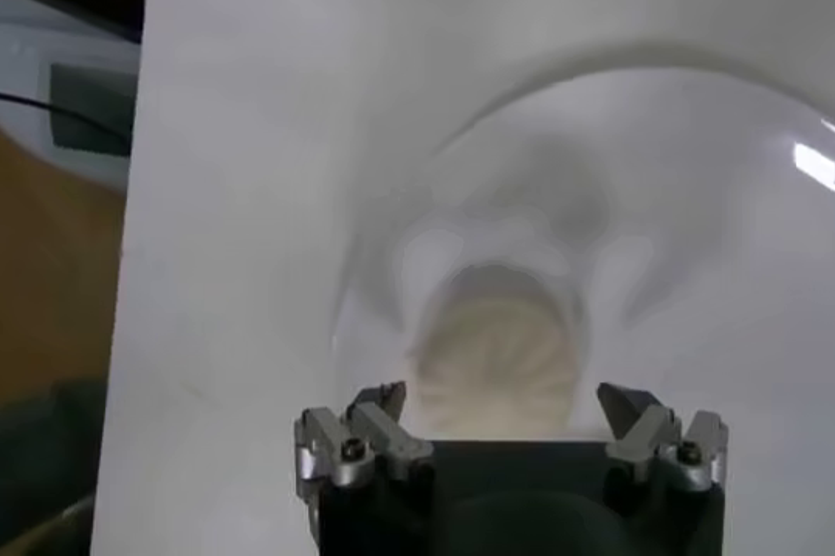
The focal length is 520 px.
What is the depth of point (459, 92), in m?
0.266
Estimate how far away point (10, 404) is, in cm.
79.5
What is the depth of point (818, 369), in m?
0.268
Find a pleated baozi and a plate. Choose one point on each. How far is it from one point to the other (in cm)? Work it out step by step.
Pleated baozi: pixel (490, 350), depth: about 25.5 cm
Plate: pixel (784, 298), depth: about 26.5 cm
Offset across the image: about 15.5 cm
Depth offset = 26.5 - 25.5 = 1.0 cm
Total distance = sqrt(offset across the image^2 + depth offset^2) = sqrt(15.5^2 + 1.0^2) = 15.5 cm
